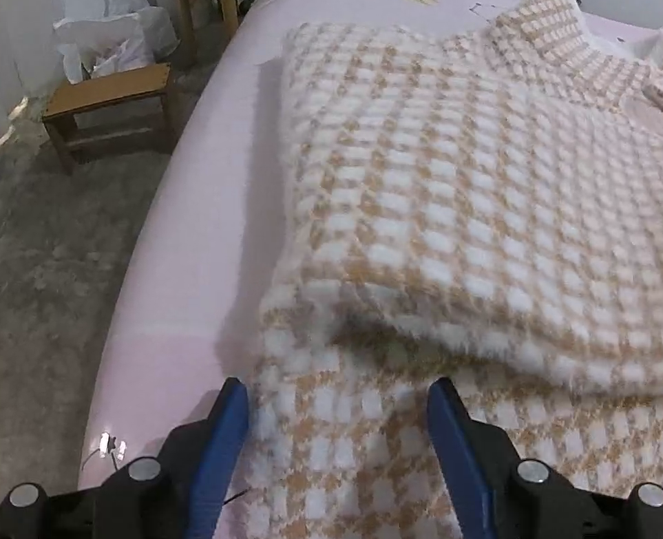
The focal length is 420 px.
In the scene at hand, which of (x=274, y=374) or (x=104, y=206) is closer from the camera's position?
(x=274, y=374)

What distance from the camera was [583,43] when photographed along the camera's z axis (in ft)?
0.86

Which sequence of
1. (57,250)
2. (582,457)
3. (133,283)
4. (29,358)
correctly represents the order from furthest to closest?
(57,250)
(29,358)
(133,283)
(582,457)

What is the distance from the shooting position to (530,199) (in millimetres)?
154

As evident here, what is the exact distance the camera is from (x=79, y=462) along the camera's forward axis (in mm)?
521

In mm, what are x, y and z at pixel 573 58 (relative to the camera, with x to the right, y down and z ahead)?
(177, -157, 245)

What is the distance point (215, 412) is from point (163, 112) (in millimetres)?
918

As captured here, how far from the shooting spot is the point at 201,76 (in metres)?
1.09

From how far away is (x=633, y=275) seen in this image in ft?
0.46

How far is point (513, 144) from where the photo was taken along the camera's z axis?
171 millimetres

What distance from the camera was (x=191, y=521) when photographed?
0.07 metres

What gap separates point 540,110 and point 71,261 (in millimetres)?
817

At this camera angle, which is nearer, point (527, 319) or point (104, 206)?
point (527, 319)

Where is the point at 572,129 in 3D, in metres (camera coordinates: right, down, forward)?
(0.129, -0.076, 0.193)

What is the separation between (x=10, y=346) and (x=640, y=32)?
1.12m

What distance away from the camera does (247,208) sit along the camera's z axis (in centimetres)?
16.5

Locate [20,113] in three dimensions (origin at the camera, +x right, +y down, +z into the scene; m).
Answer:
(-1.009, -0.520, 1.036)

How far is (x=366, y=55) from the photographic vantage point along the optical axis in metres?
0.20

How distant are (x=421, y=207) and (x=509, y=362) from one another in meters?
0.06

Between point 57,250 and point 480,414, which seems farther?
point 57,250

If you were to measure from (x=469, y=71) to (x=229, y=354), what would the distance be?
7.35 inches

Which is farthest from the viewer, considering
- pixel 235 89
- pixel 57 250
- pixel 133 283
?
pixel 57 250

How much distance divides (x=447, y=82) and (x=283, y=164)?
0.10 metres
